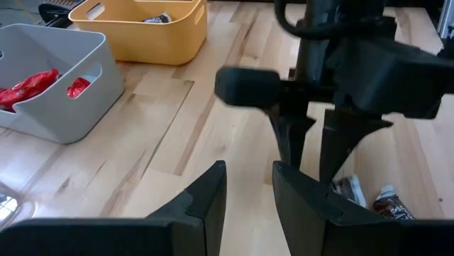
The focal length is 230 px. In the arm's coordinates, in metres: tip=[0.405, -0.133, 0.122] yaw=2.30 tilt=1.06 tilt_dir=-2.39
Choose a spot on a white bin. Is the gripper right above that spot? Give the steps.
White bin: pixel (57, 117)
Where the gripper would land: (245, 243)
Offset right in the picture ≈ -0.209 m
Offset up in the picture ≈ 0.123 m
Picture right, in the arm's axes = (cos(yaw), sin(yaw)) = (cos(2.30), sin(2.30)) = (-0.666, 0.746)
Picture up, in the arm's axes = (-sin(yaw), cos(yaw)) = (-0.746, -0.666)
Move = offset right × picture right + offset up × picture up = -0.209 × (-0.666, 0.746) + 0.123 × (-0.746, -0.666) = (0.047, -0.238) m
Goal = tip + move = (0.405, -0.133) + (0.047, -0.238) = (0.452, -0.371) m
Distance to move = √(0.047² + (-0.238)²) = 0.243 m
Lined up (within 0.02 m)? 0.243 ≥ 0.02, so no
